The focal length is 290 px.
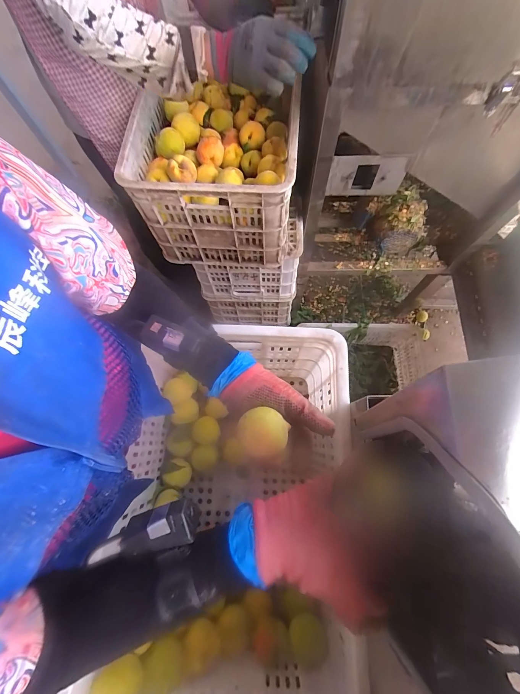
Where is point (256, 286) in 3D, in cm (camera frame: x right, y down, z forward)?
(-1.1, -20.5, 99.2)

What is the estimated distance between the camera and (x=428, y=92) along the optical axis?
0.566 m

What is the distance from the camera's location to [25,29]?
532 millimetres

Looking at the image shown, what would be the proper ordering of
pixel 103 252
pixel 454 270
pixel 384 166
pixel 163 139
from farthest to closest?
1. pixel 454 270
2. pixel 384 166
3. pixel 163 139
4. pixel 103 252

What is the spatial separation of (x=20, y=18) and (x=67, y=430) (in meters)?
0.774

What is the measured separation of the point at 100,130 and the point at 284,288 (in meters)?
0.637

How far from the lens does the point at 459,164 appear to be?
2.414ft

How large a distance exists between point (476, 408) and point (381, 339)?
110.4 cm

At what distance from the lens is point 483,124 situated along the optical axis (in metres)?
0.649

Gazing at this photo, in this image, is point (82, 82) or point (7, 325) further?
point (82, 82)

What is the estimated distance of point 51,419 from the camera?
197 mm

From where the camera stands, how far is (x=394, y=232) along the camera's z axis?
3.234 ft

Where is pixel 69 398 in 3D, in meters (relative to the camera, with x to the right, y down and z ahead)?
(-0.141, 0.038, 0.215)

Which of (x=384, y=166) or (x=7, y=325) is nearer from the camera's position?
(x=7, y=325)

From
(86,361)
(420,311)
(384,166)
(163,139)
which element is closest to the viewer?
(86,361)

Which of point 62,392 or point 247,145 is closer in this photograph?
point 62,392

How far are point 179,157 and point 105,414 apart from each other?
22.17 inches

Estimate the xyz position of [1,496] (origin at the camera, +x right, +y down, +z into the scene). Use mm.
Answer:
(-157, 91, 177)

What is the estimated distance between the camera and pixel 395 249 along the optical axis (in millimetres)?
1068

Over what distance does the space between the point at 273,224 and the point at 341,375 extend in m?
0.389

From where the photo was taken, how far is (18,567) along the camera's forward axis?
20.6cm

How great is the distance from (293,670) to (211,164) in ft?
3.088

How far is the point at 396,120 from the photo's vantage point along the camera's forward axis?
62.9cm
